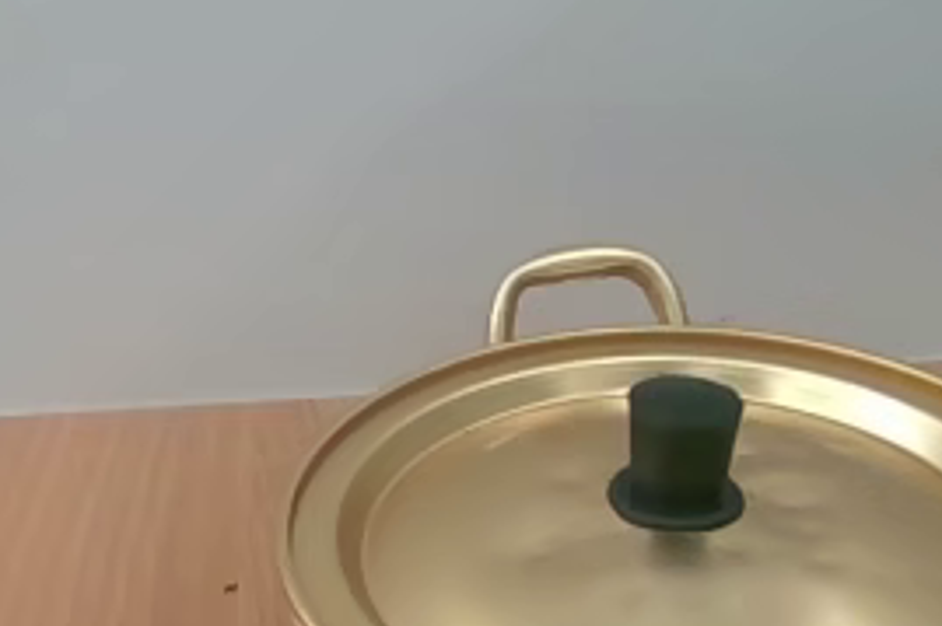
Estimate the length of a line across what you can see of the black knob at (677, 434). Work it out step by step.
Physical span ≈ 3.2 cm
Edge pixels: (677, 375), (677, 529)
Apparent span = 529 − 375 = 154 px
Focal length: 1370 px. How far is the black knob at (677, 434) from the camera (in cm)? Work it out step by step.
Depth = focal length × physical span / apparent span = 1370 × 3.2 / 154 = 28.5 cm
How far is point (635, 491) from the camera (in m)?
0.286
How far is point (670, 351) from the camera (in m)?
0.356
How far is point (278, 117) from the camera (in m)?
0.459
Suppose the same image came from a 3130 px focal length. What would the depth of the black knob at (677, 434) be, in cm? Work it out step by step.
Depth = focal length × physical span / apparent span = 3130 × 3.2 / 154 = 65.0 cm
